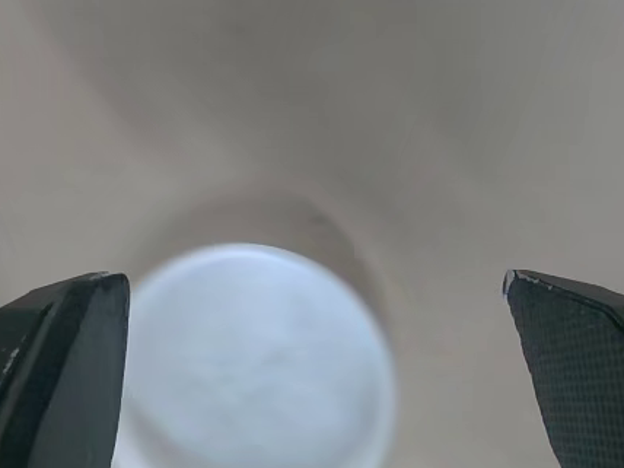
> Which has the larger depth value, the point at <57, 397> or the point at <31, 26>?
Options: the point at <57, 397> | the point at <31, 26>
the point at <31, 26>
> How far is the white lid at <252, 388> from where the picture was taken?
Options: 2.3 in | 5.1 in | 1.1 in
5.1 in
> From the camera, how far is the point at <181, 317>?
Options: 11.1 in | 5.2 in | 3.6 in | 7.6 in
5.2 in
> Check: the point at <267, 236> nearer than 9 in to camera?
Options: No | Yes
Yes
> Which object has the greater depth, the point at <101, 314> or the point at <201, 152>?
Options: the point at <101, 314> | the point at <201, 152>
the point at <201, 152>
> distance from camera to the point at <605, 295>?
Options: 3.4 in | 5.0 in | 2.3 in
3.4 in
